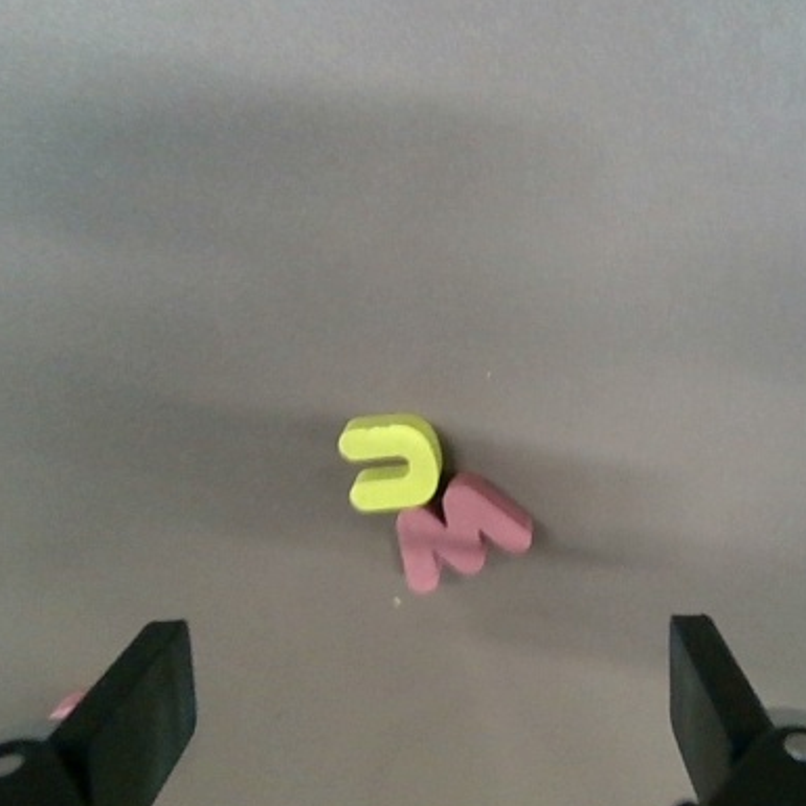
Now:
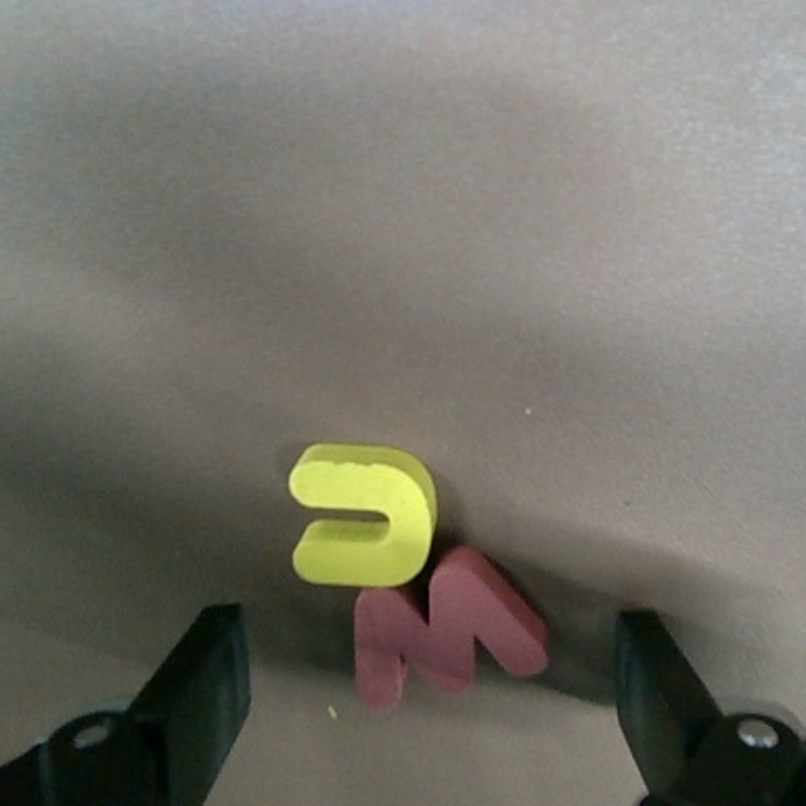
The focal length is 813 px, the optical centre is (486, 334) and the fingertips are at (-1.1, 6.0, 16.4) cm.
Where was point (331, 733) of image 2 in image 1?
[397, 608]
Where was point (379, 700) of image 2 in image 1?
[424, 583]
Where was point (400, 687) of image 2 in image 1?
[436, 572]
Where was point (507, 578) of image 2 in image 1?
[497, 489]
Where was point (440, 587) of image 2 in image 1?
[451, 501]
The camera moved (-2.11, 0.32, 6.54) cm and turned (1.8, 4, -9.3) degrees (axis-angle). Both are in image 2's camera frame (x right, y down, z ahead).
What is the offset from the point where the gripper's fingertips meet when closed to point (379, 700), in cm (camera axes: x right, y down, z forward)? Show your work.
In image 1: (424, 583)
Lens distortion: small
Without the rotation = (424, 583) rotated by (-1.8, -4, 9.3) degrees = (323, 595)
Shift in y = 595 - 700 = -105 px
Pixels from centre = 595 - 334 = 261 px
Depth = (focal length * move down - pixels from centre * move ahead) / shift = (813 * 0.32 - 261 * 6.54) / (-105) = (260.16 - 1706.94) / (-105) = -1446.78 / (-105) = 13.8 cm
Right of the camera = (x - centre x) * depth / focal length = (379 - 486) * 13.8 / 813 = -1.8 cm
Down from the camera = (y - centre y) * depth / focal length = (700 - 334) * 13.8 / 813 = 6.2 cm
From the fingertips = (right, down, depth) - fingertips = (-1.8, 6.2, 13.8) - (-1.1, 6.0, 16.4) = (-0.7, 0.2, -2.6) cm
Between the fingers? maybe
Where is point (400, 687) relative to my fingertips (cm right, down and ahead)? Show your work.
In image 1: (436, 572)
Lens distortion: small
Without the rotation = (436, 572) rotated by (-1.8, -4, 9.3) degrees = (337, 586)
Shift in y = 586 - 687 = -101 px
Pixels from centre = 586 - 334 = 252 px
Depth = (focal length * move down - pixels from centre * move ahead) / shift = (813 * 0.32 - 252 * 6.54) / (-101) = (260.16 - 1648.08) / (-101) = -1387.92 / (-101) = 13.7 cm
Right of the camera = (x - centre x) * depth / focal length = (400 - 486) * 13.7 / 813 = -1.4 cm
Down from the camera = (y - centre y) * depth / focal length = (687 - 334) * 13.7 / 813 = 5.9 cm
From the fingertips = (right, down, depth) - fingertips = (-1.4, 5.9, 13.7) - (-1.1, 6.0, 16.4) = (-0.3, -0.1, -2.7) cm
Between the fingers? maybe
